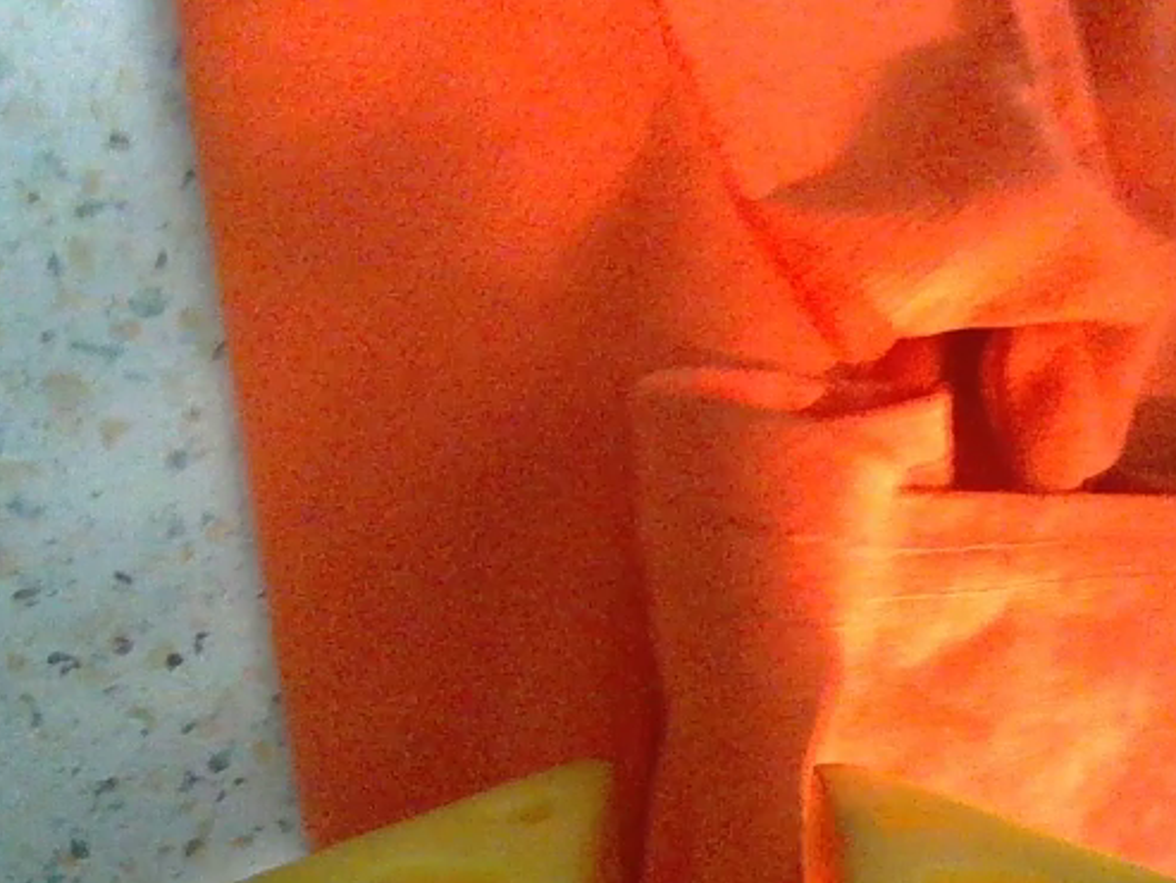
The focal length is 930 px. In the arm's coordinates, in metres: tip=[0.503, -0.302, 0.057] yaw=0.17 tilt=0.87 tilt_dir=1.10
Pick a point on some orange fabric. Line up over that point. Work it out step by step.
Orange fabric: at (540, 158)
Going straight down, the gripper lands at: (673, 804)
Offset right in the image ≈ -0.012 m
Offset up in the image ≈ 0.079 m
Image right, in the arm's axes = (cos(yaw), sin(yaw)) = (cos(0.17), sin(0.17)) = (0.986, 0.169)
Image up, in the arm's axes = (-sin(yaw), cos(yaw)) = (-0.169, 0.986)
Move = offset right · image right + offset up · image up = -0.012 · (0.986, 0.169) + 0.079 · (-0.169, 0.986) = (-0.025, 0.076) m
New position = tip + move = (0.503, -0.302) + (-0.025, 0.076) = (0.478, -0.226) m
Distance to move = √((-0.025)² + 0.076²) = 0.080 m
Lined up before moving (within 0.02 m)? 0.080 ≥ 0.02, so no
